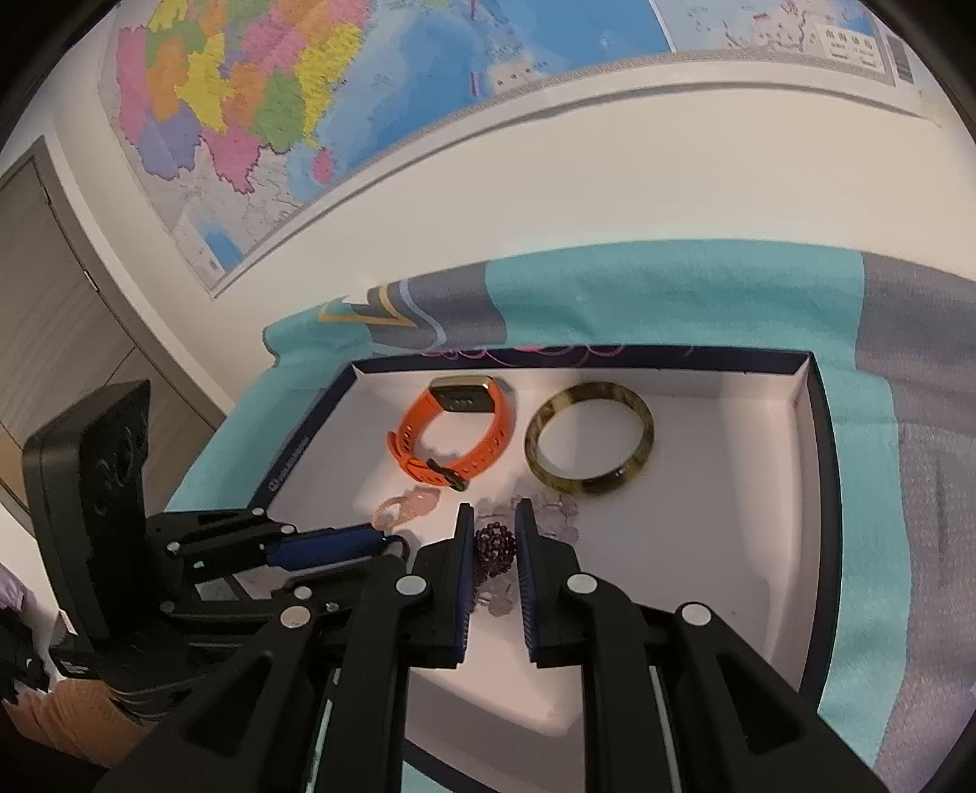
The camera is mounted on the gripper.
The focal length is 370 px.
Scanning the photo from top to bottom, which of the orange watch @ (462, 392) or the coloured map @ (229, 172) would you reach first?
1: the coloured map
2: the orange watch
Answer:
1: the coloured map
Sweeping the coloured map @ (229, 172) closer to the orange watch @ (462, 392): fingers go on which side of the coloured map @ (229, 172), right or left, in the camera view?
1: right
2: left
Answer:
2: left
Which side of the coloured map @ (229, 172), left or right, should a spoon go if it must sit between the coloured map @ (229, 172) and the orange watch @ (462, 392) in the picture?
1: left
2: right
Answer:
2: right
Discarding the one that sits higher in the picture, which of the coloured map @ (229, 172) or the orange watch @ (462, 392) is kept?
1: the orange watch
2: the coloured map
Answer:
1: the orange watch
